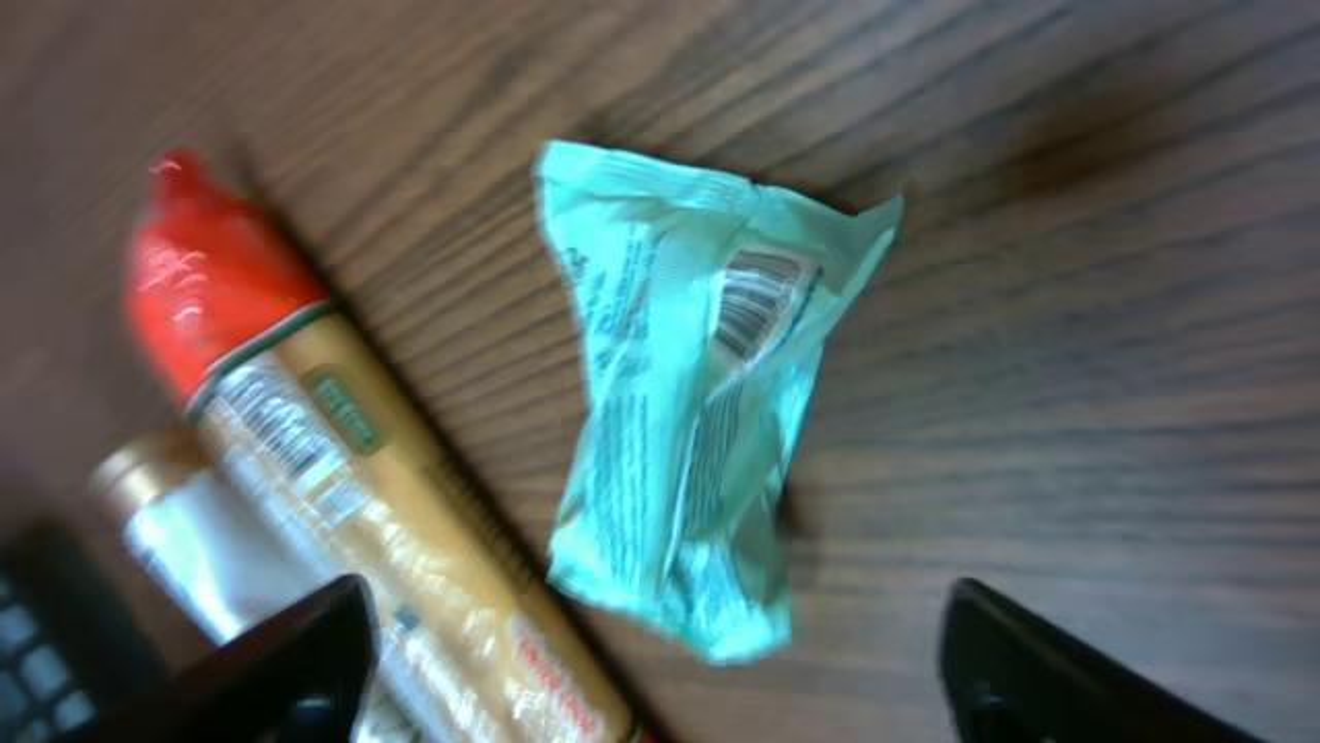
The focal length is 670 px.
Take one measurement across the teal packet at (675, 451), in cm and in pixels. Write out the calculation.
True size: about 11.6 cm
Opposite edges: (647, 624), (722, 174)
Size in pixels = sqrt((722 - 647)^2 + (624 - 174)^2) = 456 px
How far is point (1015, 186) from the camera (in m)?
0.133
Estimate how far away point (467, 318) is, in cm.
21.4
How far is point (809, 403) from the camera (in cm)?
17.1
